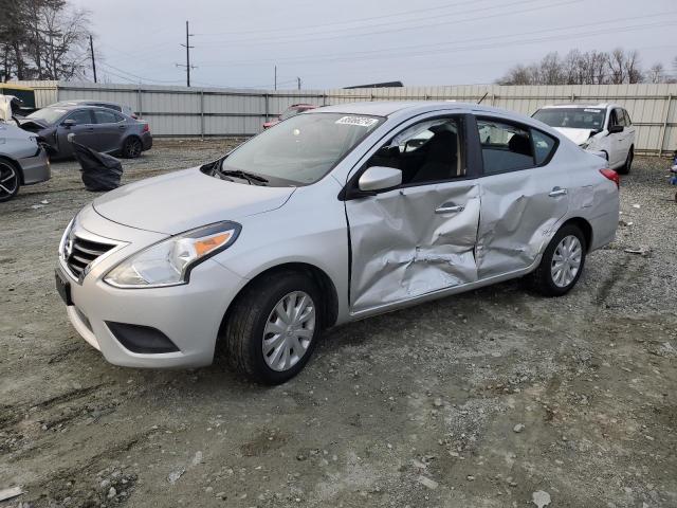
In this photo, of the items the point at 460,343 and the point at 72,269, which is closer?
the point at 72,269

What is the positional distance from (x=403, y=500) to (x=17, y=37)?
4758 centimetres

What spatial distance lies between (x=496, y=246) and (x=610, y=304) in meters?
1.48

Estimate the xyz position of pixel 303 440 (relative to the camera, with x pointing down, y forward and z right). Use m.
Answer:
(0.97, 2.89, -0.18)

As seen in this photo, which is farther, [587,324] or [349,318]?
[587,324]

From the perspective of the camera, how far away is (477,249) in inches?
167

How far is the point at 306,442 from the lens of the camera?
2.87 m

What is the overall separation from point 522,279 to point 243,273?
3022 mm

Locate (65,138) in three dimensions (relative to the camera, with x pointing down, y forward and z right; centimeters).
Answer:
(-288, 1388, -680)

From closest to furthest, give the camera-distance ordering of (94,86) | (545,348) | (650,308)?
(545,348) → (650,308) → (94,86)

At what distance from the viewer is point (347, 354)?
385 centimetres

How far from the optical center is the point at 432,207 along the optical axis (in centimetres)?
393

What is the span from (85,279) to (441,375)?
7.30 ft

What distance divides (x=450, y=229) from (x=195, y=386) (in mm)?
2051

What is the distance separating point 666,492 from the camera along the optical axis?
260cm

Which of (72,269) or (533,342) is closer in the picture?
(72,269)

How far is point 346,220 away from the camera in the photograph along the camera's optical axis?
344cm

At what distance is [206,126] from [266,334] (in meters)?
23.3

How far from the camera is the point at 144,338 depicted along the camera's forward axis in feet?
9.67

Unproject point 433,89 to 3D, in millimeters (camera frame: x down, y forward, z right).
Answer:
(-6971, 23672, 4012)

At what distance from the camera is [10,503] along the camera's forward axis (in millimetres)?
2381

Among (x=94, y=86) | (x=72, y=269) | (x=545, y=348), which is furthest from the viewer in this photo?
(x=94, y=86)

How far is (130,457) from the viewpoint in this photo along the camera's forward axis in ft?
8.87
